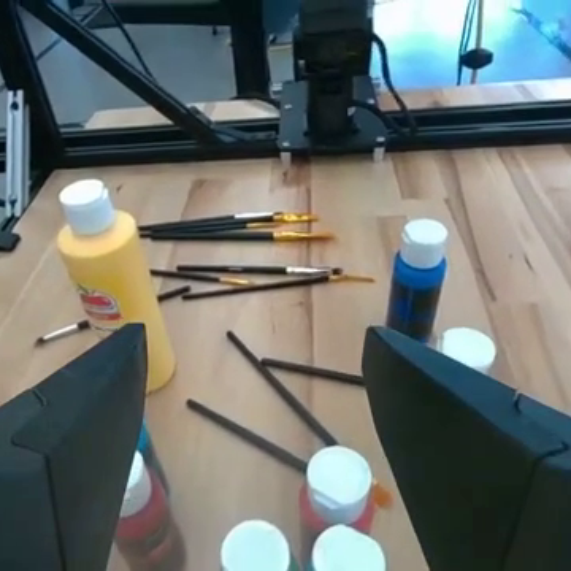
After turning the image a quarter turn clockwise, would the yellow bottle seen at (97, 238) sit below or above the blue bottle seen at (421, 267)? above
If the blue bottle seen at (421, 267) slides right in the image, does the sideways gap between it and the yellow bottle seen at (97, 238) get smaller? no
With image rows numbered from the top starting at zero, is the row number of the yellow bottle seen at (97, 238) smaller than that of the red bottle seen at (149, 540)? yes
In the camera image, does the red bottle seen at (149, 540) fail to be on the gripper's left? no
